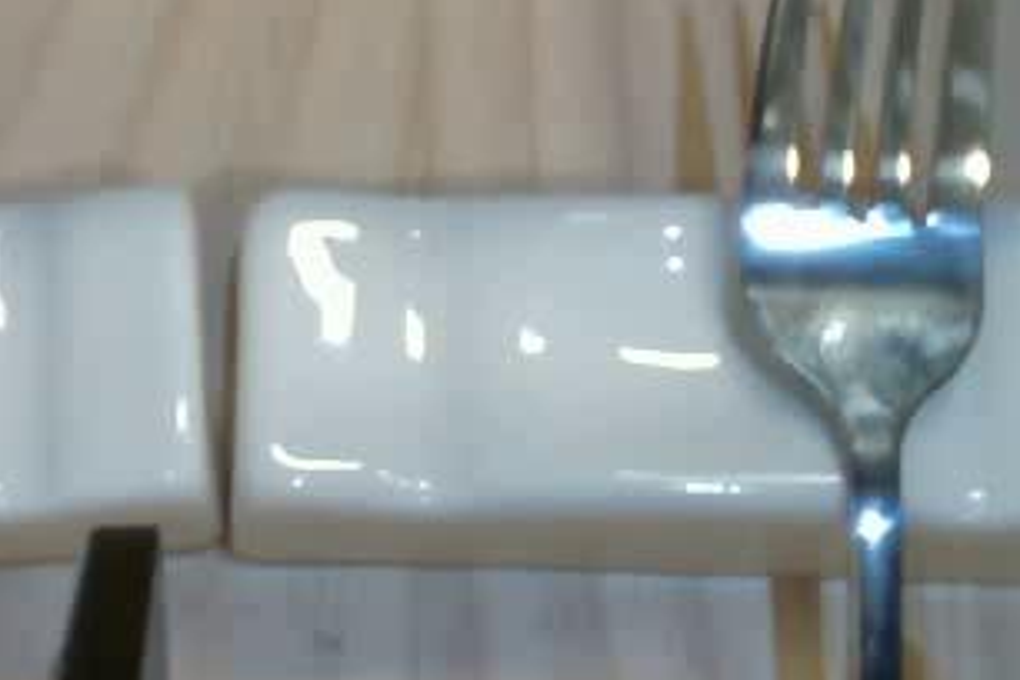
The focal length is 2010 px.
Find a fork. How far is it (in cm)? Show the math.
Location: (858, 278)
Endpoints: (758, 338), (968, 348)
Apparent span = √((968 - 758)² + (348 - 338)²) = 210 px
Real span ≈ 2.3 cm
Distance = focal length × real span / apparent span = 2010 × 2.3 / 210 = 22.0 cm
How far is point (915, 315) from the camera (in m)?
0.23
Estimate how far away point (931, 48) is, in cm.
24.5
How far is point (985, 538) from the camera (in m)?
0.23
